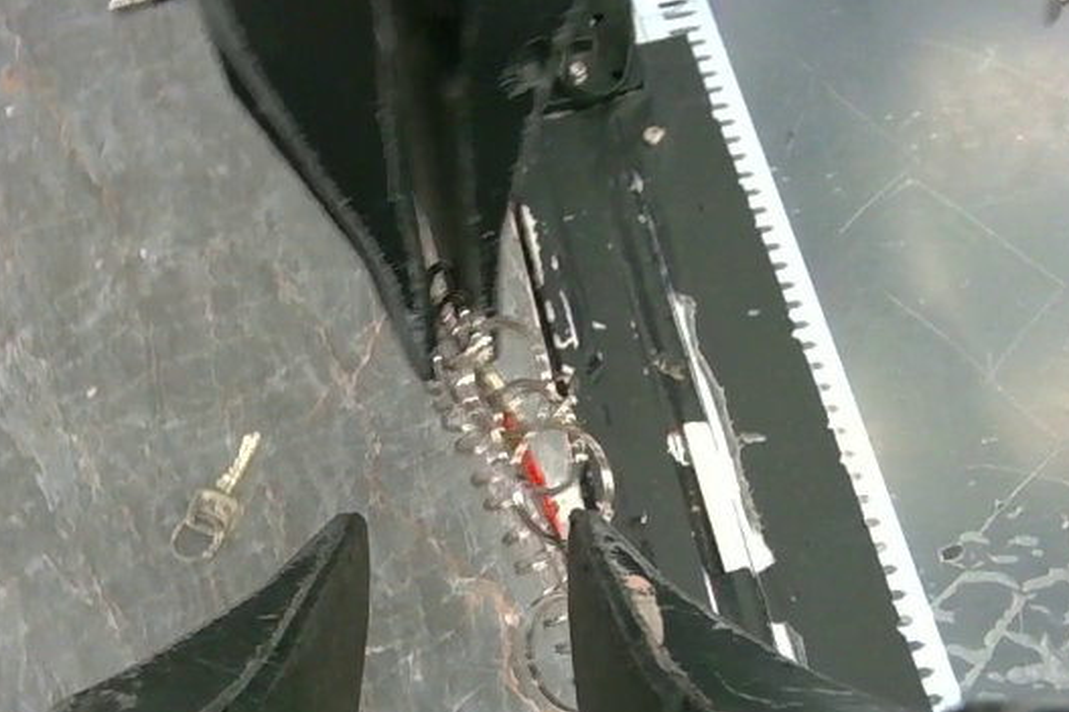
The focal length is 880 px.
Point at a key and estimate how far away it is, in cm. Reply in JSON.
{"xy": [214, 510], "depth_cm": 40.7}
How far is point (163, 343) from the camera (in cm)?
43.9
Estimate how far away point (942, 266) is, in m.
0.420
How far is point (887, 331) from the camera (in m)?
0.411
